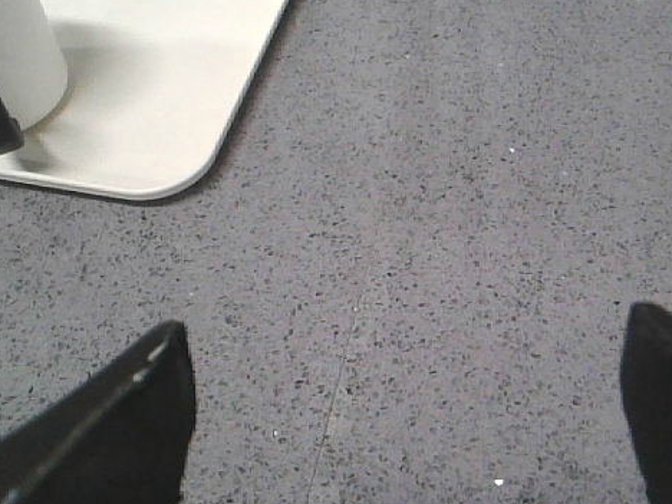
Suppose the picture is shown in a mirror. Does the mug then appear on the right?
Yes
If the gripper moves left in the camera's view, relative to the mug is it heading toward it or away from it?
Toward it
